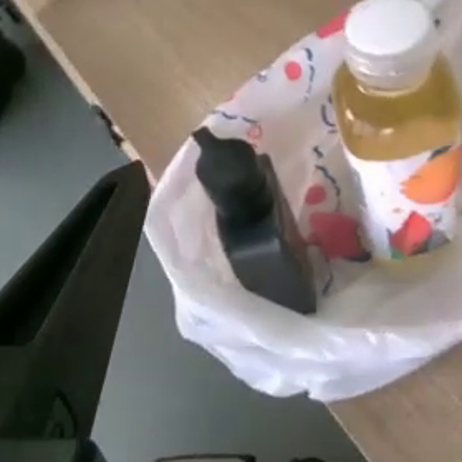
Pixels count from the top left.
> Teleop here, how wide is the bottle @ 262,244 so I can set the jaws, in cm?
about 4.0 cm
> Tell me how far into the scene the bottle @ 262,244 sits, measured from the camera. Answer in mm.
about 282 mm
